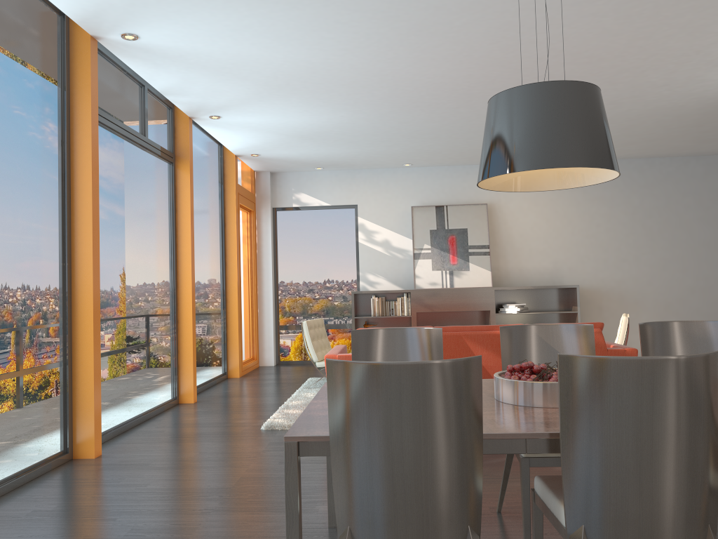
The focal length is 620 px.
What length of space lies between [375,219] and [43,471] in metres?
6.75

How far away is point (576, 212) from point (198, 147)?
5906 mm

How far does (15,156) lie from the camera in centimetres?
403

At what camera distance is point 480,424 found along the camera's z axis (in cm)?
187

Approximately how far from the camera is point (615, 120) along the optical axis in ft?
24.8

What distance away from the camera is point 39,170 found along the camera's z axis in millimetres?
4294

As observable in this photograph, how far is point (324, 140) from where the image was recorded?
321 inches

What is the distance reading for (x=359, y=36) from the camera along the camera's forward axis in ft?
15.9

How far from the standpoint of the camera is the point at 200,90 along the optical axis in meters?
6.03

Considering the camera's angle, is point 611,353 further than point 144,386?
No

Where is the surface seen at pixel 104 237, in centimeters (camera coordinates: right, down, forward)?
(-214, -22, 521)

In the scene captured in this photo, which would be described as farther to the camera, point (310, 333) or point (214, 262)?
point (214, 262)

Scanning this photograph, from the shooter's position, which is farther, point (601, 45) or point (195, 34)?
point (601, 45)

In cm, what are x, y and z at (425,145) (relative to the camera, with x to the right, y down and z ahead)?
(92, -164, 860)

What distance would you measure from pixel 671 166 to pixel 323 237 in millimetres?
5662

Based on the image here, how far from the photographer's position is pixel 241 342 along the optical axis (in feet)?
29.2

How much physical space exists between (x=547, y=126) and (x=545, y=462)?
1.43 meters

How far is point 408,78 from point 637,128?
3.77 m

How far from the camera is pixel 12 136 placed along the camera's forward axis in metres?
4.00

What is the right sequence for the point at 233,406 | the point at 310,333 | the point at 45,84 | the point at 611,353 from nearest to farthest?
the point at 45,84, the point at 611,353, the point at 233,406, the point at 310,333

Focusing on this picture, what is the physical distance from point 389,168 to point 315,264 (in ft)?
6.54

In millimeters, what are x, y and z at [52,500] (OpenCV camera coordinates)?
(-1788, 1377, 3633)

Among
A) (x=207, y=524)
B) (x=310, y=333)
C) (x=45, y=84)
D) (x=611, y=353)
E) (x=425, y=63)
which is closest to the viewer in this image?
(x=207, y=524)
